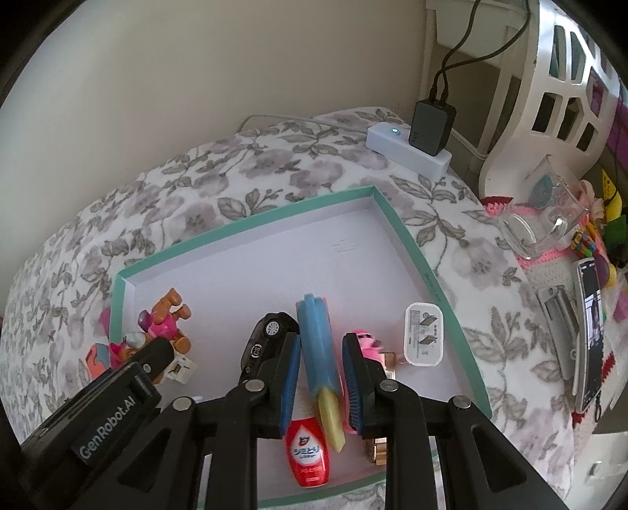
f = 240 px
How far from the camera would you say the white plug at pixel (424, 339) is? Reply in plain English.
Depth: 13.9 cm.
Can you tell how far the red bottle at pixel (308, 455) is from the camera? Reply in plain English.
12.8 cm or so.
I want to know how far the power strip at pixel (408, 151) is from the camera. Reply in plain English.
Its depth is about 26.4 cm.
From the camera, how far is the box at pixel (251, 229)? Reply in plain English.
It's roughly 22.4 cm from the lens.
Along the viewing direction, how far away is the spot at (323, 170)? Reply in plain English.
Approximately 28.4 cm.
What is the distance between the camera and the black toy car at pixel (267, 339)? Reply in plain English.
It's 15.6 cm away.
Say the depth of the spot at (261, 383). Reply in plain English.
It's roughly 7.3 cm from the lens.
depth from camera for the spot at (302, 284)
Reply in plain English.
It's about 21.0 cm away.
